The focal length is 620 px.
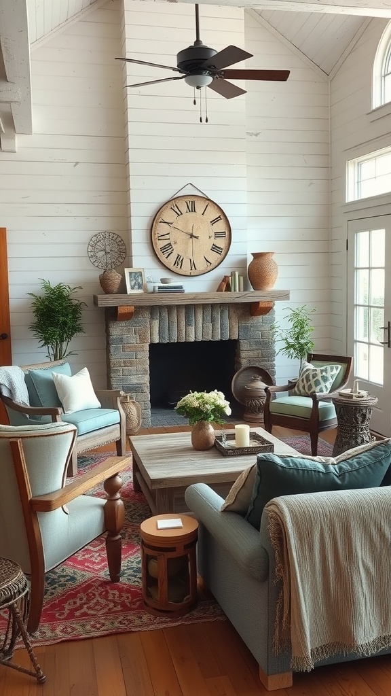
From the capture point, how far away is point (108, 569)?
3174mm

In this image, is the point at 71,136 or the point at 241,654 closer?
the point at 241,654

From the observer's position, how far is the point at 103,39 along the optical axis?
20.4 feet

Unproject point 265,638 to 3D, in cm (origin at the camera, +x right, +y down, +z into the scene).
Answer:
(25, 103, 222)

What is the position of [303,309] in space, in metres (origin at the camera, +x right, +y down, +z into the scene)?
(1.20, -0.43, 6.97)

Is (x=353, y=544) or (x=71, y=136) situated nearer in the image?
(x=353, y=544)

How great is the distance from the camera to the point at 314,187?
271 inches

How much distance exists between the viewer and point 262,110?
664 cm

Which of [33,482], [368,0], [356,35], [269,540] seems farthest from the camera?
[356,35]

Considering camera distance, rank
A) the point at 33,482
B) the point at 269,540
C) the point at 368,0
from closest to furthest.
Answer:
1. the point at 269,540
2. the point at 33,482
3. the point at 368,0

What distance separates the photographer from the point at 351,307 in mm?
6504

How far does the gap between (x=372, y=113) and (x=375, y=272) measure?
150cm

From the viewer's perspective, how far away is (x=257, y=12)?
647 cm

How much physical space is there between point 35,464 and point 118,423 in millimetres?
2570

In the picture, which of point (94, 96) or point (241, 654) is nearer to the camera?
point (241, 654)

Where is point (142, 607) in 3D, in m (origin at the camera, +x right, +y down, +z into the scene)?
(-0.25, 1.20, 2.87)

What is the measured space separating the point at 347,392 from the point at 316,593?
107 inches

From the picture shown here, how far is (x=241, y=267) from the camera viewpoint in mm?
6559

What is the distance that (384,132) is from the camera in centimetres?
573

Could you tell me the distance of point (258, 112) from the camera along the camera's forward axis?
261 inches

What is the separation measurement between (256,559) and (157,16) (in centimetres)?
553

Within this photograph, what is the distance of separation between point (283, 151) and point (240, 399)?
2.73 meters

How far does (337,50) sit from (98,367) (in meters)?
4.12
